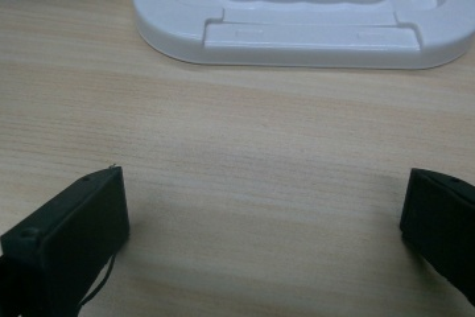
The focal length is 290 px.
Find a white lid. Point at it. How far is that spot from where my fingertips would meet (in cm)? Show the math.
Where the fingertips would meet: pixel (259, 175), depth ≈ 11.2 cm
White lid: pixel (319, 33), depth ≈ 12.7 cm
Forward = object depth - fingertip depth = 12.7 - 11.2 = 1.5 cm
Right of the fingertips ≈ 2.8 cm
Down from the fingertips ≈ -6.2 cm
Straight-line distance = √(forward² + right² + down²) = √(1.5² + 2.8² + (-6.2)²) = 7.0 cm
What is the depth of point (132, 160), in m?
0.109
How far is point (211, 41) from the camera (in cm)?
12.5
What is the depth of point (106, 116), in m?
0.119
